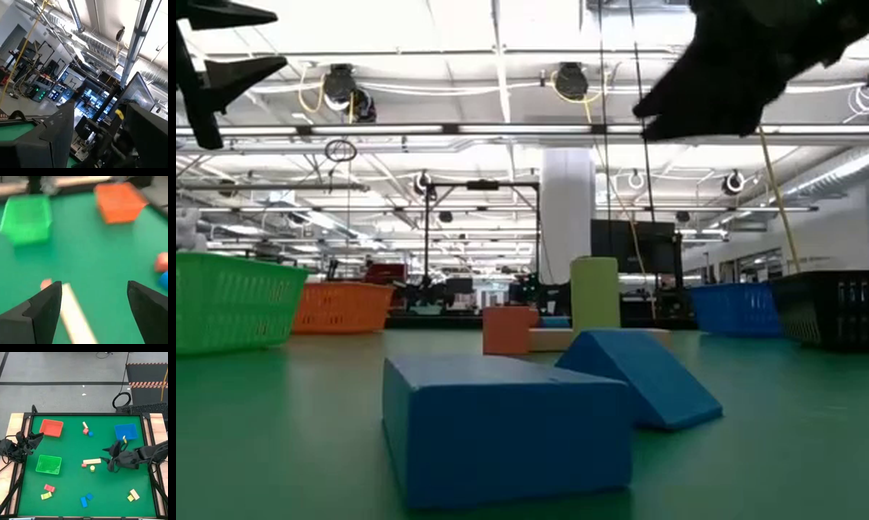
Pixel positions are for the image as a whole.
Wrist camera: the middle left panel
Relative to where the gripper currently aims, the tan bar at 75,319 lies 1.7 cm to the left and 12.1 cm down.
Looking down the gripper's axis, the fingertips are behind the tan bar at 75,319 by 10.1 cm.
